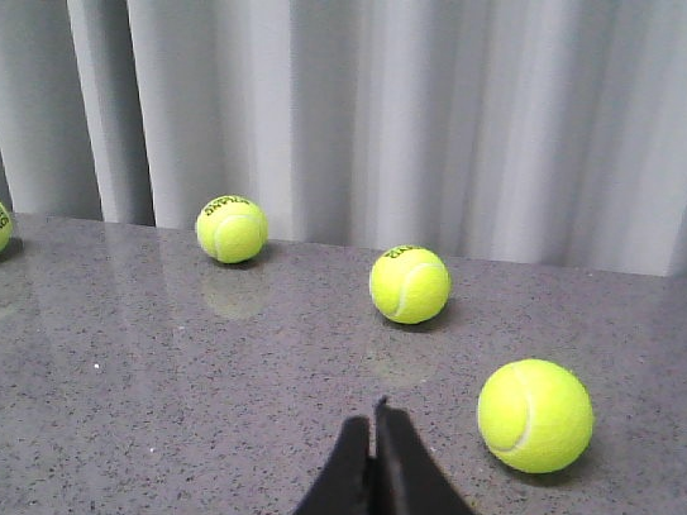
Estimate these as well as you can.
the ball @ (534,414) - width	6.6cm
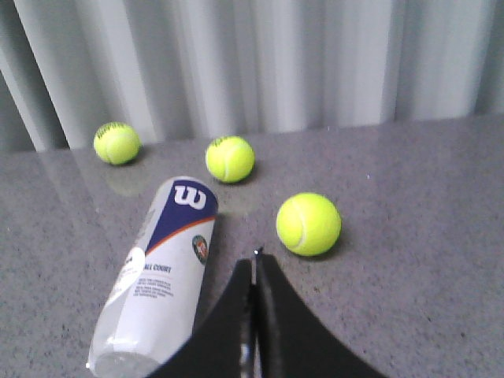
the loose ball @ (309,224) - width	6.7cm
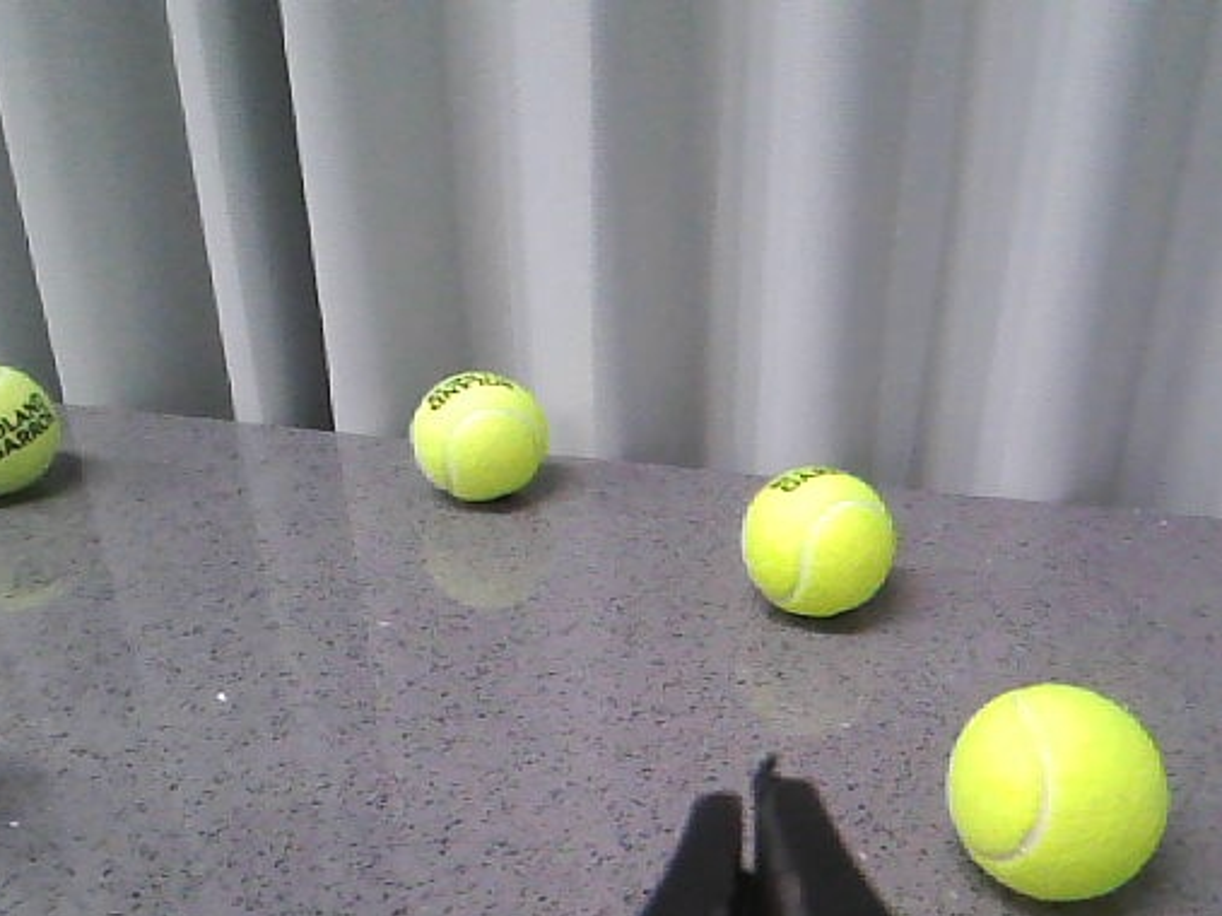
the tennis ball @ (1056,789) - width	6.7cm
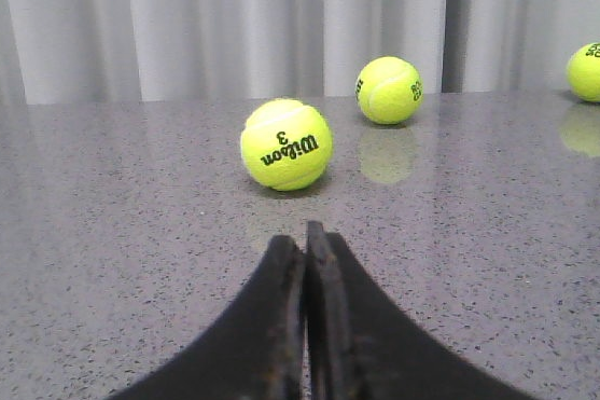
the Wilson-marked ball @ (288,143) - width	6.6cm
